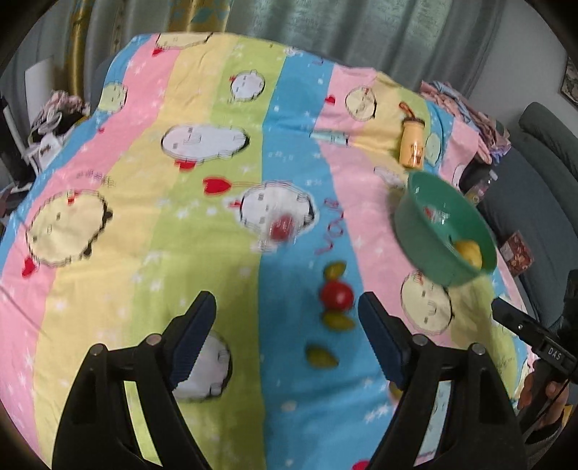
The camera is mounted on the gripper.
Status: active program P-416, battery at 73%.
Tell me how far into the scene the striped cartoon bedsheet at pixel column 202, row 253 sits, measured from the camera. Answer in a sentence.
The striped cartoon bedsheet at pixel column 202, row 253 sits about 21.6 cm away.
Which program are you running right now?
I'm running program P-416.
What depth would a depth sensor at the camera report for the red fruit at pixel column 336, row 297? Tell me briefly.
20.2 cm from the camera.
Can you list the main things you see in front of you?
I see a striped printed sheet, a green bowl, some small red and green objects, an orange-brown bottle-like object and a dark cushioned seat.
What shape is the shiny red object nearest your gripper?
The shiny red object is round, like a ball.
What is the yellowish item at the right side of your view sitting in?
The green bowl
